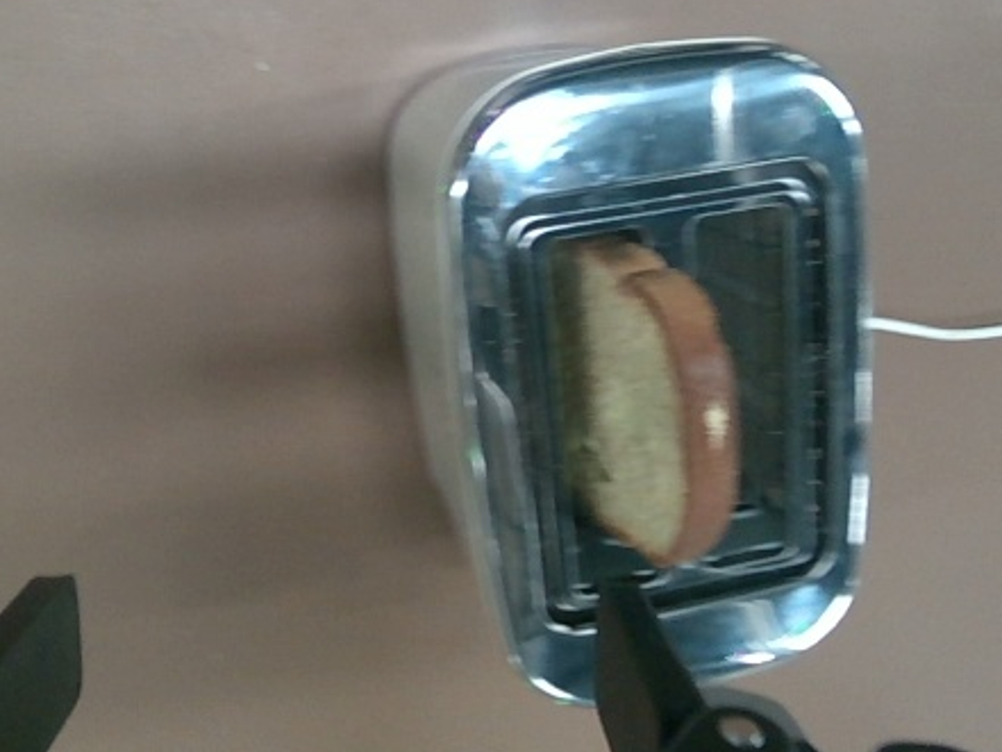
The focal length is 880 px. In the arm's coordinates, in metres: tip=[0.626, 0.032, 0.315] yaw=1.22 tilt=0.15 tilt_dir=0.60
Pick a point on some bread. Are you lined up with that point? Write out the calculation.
Bread: pixel (650, 394)
Spot straight below the gripper: (308, 276)
Error right in the image ~ 0.102 m
Error up in the image ~ 0.000 m
Image right, in the arm's axes = (cos(yaw), sin(yaw)) = (cos(1.22), sin(1.22)) = (0.344, 0.939)
Image up, in the arm's axes = (-sin(yaw), cos(yaw)) = (-0.939, 0.344)
Move = error right * image right + error up * image up = 0.102 * (0.344, 0.939) + 0.000 * (-0.939, 0.344) = (0.035, 0.096) m
New position = tip + move = (0.626, 0.032) + (0.035, 0.096) = (0.661, 0.128) m
Length of the move = sqrt(0.035**2 + 0.096**2) = 0.102 m
Lined up (within 0.02 m)? 0.102 >= 0.02, so no
